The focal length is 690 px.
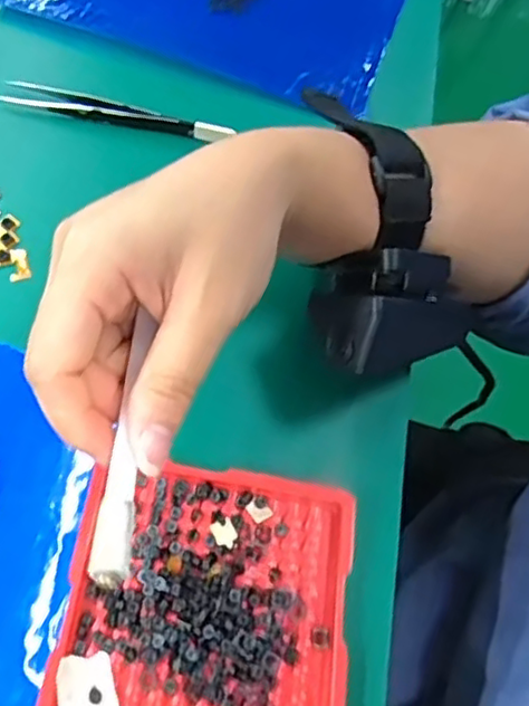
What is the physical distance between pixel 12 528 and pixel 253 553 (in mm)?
92

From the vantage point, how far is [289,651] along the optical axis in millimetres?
262

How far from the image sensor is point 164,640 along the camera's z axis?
256 millimetres

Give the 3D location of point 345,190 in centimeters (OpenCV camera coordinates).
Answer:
(2.9, -6.2, 25.6)

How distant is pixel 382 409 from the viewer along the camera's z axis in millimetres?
299

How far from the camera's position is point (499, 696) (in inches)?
11.60

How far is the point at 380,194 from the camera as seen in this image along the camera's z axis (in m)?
0.263

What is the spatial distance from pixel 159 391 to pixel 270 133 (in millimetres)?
107

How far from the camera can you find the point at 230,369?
309 millimetres

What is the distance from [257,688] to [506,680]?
0.101 metres

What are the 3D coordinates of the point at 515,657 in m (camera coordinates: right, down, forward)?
(0.093, 0.112, 0.299)

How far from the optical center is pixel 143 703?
0.253 m

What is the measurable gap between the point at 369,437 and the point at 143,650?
11.8cm

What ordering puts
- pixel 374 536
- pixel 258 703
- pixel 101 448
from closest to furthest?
1. pixel 101 448
2. pixel 258 703
3. pixel 374 536

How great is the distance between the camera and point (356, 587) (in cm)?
28.4

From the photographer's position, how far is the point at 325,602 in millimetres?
270

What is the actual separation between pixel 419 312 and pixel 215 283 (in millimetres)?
94

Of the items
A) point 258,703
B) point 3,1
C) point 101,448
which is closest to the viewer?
point 101,448

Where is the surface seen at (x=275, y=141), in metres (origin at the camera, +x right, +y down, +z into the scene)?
(0.003, -0.077, 0.243)

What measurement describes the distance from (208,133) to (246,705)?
0.247 metres

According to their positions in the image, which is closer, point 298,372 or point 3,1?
point 298,372

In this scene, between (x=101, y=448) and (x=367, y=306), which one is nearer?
(x=101, y=448)

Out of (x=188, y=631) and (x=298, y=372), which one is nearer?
(x=188, y=631)
